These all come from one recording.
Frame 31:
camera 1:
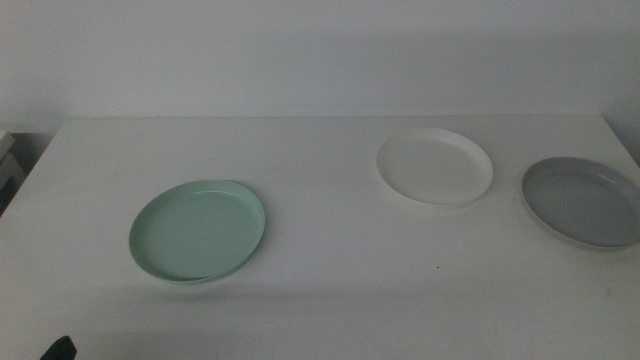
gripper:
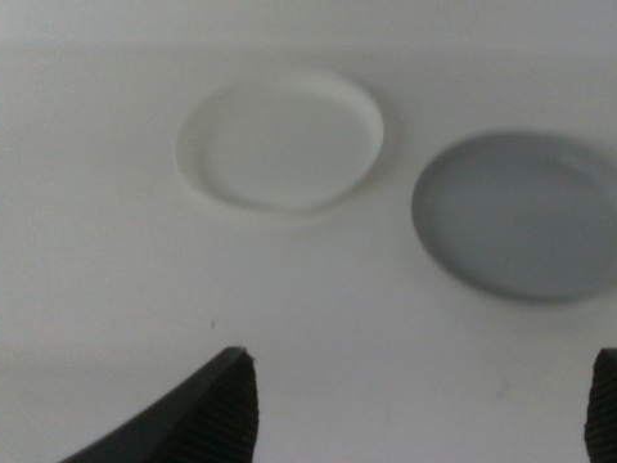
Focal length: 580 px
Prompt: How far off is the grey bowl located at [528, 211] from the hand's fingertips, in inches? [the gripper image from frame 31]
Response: 15.4in

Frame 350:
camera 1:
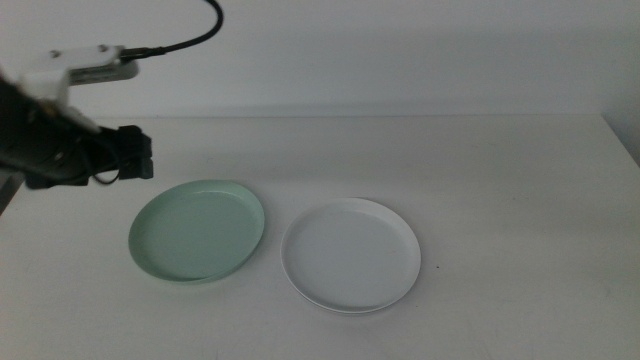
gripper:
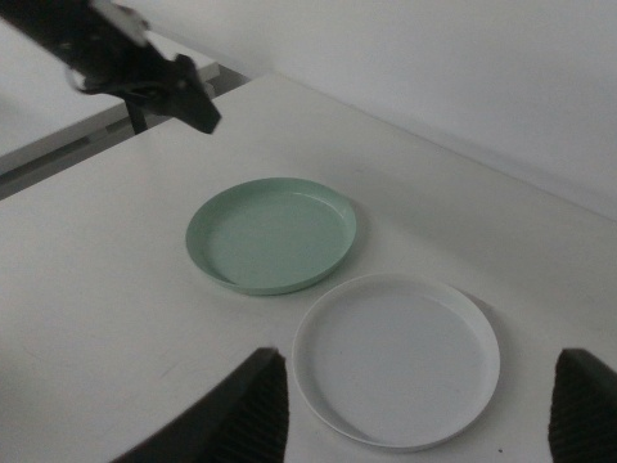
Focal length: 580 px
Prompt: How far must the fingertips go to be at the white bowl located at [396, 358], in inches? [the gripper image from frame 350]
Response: 16.9in

